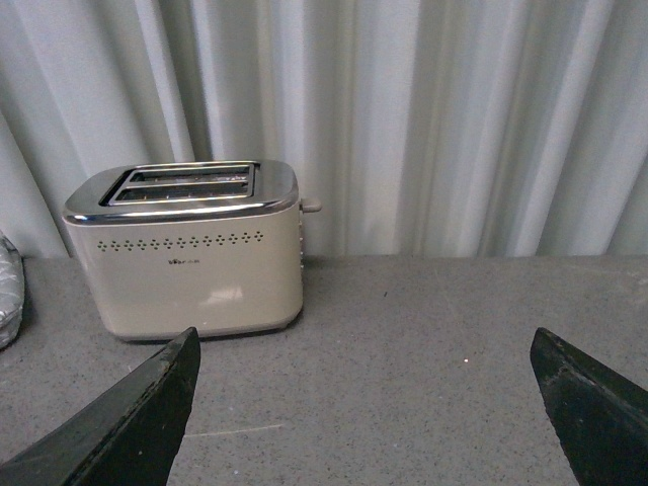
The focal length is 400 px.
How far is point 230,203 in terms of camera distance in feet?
1.377

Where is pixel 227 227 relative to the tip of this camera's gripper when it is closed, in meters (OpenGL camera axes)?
(-0.110, 0.044, -0.320)

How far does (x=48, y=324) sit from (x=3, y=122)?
0.980ft

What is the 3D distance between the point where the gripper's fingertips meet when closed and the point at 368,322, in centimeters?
44.1

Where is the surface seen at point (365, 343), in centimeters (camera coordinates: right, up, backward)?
(4.9, -11.8, -49.6)

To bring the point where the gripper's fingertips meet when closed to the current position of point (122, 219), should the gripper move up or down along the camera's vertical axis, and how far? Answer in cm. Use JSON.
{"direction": "up", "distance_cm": 5.1}

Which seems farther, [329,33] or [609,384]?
[329,33]

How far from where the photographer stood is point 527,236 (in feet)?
2.196

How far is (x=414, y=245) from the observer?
71.6 centimetres

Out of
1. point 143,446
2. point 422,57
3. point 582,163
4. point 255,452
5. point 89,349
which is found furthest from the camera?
point 582,163

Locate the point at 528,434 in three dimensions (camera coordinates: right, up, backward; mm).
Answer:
(197, -182, -387)

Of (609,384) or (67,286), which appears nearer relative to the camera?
(609,384)

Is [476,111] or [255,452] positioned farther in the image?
[476,111]

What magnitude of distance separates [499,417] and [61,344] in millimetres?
518

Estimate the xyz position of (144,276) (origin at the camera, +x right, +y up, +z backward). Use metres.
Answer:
(-0.197, -0.032, -0.437)

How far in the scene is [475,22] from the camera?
53.2 centimetres

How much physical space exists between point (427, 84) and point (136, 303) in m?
0.479

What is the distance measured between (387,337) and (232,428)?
0.213m

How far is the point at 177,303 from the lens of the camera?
459 millimetres

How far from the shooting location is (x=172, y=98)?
55.4 cm

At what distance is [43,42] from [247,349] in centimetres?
46.4

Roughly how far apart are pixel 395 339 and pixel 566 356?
428 mm

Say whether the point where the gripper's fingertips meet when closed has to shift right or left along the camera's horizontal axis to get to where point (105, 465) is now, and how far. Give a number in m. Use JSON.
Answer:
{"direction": "left", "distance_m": 0.043}

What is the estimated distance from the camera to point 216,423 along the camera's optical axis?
401 mm

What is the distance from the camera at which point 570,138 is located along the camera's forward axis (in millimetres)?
582

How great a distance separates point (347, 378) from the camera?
451 mm

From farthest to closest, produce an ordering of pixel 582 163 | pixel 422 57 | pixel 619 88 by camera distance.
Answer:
pixel 582 163 > pixel 619 88 > pixel 422 57
